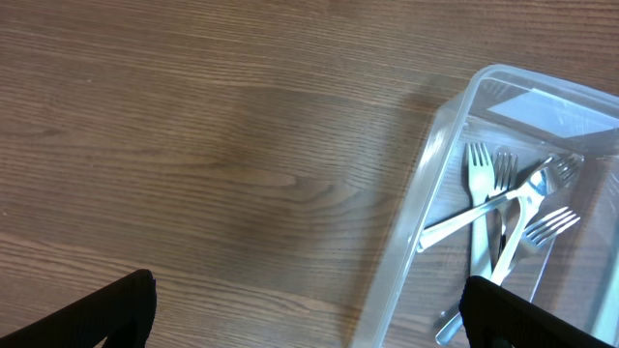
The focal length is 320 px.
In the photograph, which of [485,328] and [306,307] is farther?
[306,307]

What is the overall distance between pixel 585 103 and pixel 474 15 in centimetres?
15.0

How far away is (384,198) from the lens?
0.331 meters

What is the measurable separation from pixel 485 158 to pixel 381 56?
0.151 m

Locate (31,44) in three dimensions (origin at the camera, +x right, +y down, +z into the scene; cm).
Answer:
(-30.4, -14.2, 33.8)

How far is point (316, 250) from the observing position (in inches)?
13.12

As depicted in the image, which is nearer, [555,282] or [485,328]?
[485,328]

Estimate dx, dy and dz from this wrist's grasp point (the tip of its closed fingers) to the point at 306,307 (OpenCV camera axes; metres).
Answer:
(-0.005, 0.108, 0.239)

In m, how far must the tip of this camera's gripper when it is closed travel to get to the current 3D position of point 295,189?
0.239

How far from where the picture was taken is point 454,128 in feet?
0.854

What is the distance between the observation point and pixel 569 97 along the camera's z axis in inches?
9.26

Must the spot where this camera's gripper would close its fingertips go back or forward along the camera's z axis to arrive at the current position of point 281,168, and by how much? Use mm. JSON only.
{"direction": "forward", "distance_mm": 238}

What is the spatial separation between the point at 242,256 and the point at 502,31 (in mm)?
363

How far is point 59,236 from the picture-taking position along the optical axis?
33.9cm

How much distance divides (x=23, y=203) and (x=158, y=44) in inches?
8.97

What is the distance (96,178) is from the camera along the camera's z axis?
0.338m

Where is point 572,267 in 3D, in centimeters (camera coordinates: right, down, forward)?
(27.4, 9.7, 32.7)

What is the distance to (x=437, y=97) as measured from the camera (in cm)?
32.8

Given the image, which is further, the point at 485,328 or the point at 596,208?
the point at 596,208

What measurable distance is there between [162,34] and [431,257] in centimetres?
37.4

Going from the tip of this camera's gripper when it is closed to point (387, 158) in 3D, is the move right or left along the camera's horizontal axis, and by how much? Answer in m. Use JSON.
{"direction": "right", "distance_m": 0.081}

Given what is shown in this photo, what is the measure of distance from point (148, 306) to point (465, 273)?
0.325 m

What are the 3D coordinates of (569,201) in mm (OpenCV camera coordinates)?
(270, 28, 326)

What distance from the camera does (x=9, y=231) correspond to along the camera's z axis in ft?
1.118

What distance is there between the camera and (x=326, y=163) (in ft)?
1.089
